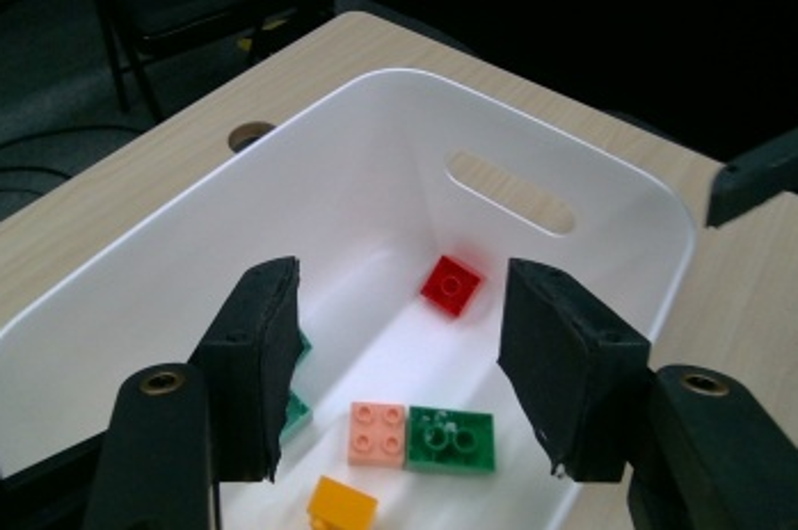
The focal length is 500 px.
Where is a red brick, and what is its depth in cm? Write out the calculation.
Position in the image: (453, 282)
Edge pixels: (431, 272), (469, 297)
Apparent span = sqrt((469 - 431)^2 + (297 - 272)^2) = 45 px
Actual span ≈ 3.1 cm
Depth = focal length * actual span / apparent span = 500 * 3.1 / 45 = 34.4 cm
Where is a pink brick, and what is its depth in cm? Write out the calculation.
Position in the image: (376, 432)
Edge pixels: (374, 465), (380, 403)
Apparent span = sqrt((380 - 374)^2 + (465 - 403)^2) = 62 px
Actual span ≈ 3.4 cm
Depth = focal length * actual span / apparent span = 500 * 3.4 / 62 = 27.4 cm
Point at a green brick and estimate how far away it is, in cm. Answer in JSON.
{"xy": [451, 437], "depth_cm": 27.5}
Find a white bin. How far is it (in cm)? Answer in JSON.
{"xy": [392, 172], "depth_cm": 31.9}
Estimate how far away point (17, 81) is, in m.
1.547
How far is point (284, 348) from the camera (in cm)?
9.2
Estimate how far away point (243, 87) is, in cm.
50.3
